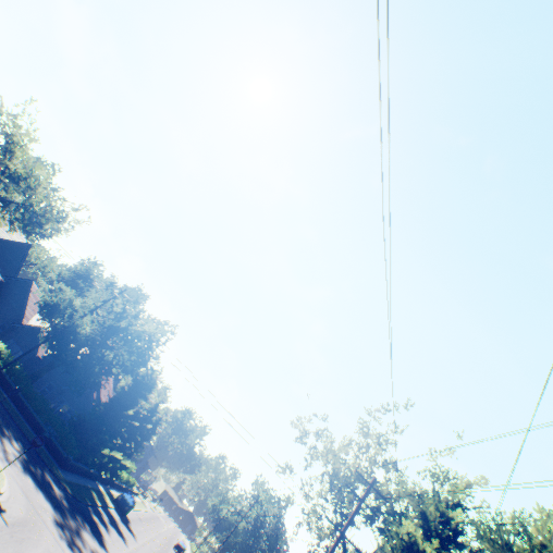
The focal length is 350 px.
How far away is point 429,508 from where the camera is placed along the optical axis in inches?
557

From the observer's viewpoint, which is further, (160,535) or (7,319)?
(160,535)

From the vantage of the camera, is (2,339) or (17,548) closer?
(17,548)

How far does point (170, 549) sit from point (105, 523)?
34545 millimetres

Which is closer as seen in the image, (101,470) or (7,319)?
(101,470)

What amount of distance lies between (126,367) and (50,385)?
1906cm

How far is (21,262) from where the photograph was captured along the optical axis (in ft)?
179

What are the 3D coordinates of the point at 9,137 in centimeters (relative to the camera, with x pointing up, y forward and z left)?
(1603, 3990, 3108)

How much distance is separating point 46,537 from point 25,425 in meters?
14.7

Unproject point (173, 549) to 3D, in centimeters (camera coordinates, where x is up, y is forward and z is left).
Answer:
(-4491, 5699, 1698)

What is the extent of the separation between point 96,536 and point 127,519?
19.2 meters

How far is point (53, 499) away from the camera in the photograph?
1961 centimetres

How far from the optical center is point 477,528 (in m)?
10.4

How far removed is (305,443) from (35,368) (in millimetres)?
31106

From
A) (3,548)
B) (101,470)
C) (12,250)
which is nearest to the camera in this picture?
(3,548)

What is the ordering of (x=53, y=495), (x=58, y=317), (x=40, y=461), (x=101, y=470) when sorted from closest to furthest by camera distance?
(x=53, y=495), (x=40, y=461), (x=58, y=317), (x=101, y=470)

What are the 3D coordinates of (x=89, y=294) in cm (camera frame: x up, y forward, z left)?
(-428, 7922, 4295)

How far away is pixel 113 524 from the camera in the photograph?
29.3 metres

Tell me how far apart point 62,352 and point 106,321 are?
26.1 ft

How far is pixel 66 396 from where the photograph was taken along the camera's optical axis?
3710 cm

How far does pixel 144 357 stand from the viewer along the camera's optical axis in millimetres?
36433

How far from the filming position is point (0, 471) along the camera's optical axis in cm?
1476

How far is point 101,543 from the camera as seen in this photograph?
21.7 metres
